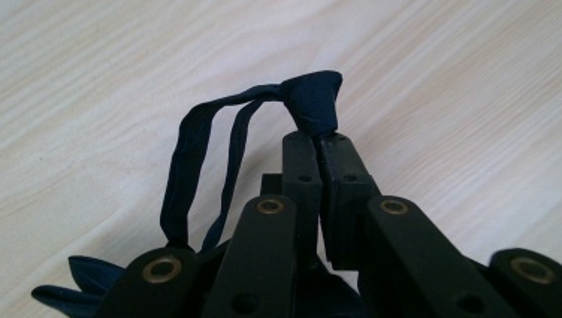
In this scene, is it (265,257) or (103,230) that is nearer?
(265,257)

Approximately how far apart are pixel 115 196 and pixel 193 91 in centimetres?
6.3

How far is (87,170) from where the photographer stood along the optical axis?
0.161 metres

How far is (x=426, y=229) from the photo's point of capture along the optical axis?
68mm

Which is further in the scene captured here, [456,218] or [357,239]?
[456,218]

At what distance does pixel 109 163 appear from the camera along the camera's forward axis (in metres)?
0.161

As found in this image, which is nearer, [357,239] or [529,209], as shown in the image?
[357,239]

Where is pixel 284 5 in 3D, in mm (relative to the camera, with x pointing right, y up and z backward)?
(2, 82, -171)

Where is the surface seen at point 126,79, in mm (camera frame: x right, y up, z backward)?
(-79, 41, -169)

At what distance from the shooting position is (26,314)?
0.151 metres

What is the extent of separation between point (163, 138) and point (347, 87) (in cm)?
9.5

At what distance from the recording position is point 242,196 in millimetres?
155

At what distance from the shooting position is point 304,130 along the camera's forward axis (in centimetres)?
12.3

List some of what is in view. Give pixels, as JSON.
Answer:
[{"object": "dark blue fabric band", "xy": [235, 150]}]

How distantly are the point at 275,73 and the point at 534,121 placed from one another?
5.10 inches

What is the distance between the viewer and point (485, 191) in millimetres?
149

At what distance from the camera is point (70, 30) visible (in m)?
0.175

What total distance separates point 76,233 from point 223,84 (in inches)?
3.94
